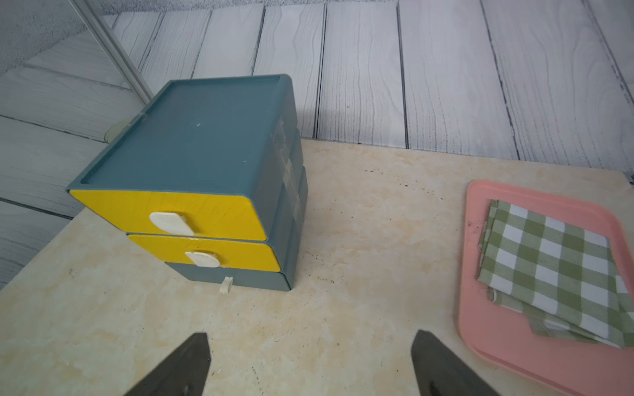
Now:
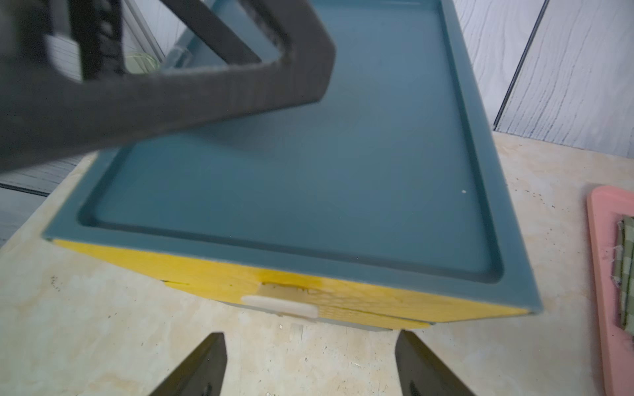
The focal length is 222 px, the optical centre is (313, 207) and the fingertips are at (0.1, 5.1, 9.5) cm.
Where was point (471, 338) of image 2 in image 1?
[361, 294]
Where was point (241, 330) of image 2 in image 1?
[194, 297]
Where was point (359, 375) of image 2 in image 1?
[274, 323]
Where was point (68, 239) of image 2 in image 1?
[75, 189]
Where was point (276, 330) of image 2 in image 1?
[219, 295]
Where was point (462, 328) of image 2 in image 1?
[356, 287]
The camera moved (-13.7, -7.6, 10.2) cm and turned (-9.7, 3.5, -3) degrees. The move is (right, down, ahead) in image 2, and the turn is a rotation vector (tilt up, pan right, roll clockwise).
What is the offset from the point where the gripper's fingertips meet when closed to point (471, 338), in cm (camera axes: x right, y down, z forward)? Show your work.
Match in image 1: (361, 294)
Lens distortion: small
Without the rotation = (361, 294) rotated by (9.7, -3.5, 3) degrees = (342, 254)
Parallax in x = 342 − 471 = -129 px
Pixels from centre = 342 − 313 = 29 px
Depth = (focal length × move right − pixels from centre × move ahead) / parallax = (222 × (-13.7) − 29 × 10.2) / (-129) = (-3041.4 − 295.8) / (-129) = -3337.2 / (-129) = 25.9 cm
Right of the camera ≈ 18.5 cm
Down from the camera ≈ 14.2 cm
Offset = (right, down, depth) − fingertips = (18.5, 14.2, 25.9) − (0.1, 5.1, 9.5) = (18.4, 9.1, 16.4) cm
Is that point where the fingertips would close? no
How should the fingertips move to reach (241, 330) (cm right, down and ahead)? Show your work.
Match in image 1: (194, 297)
Lens distortion: small
Without the rotation = (194, 297) rotated by (9.7, -3.5, 3) degrees = (179, 252)
Parallax in y = 252 − 330 = -78 px
Pixels from centre = 252 − 207 = 45 px
Depth = (focal length × move down − pixels from centre × move ahead) / parallax = (222 × (-7.6) − 45 × 10.2) / (-78) = (-1687.2 − 459) / (-78) = -2146.2 / (-78) = 27.5 cm
Right of the camera ≈ -8.9 cm
Down from the camera ≈ 14.1 cm
Offset = (right, down, depth) − fingertips = (-8.9, 14.1, 27.5) − (0.1, 5.1, 9.5) = (-9.0, 9.0, 18.0) cm
Is that point where the fingertips would close? no
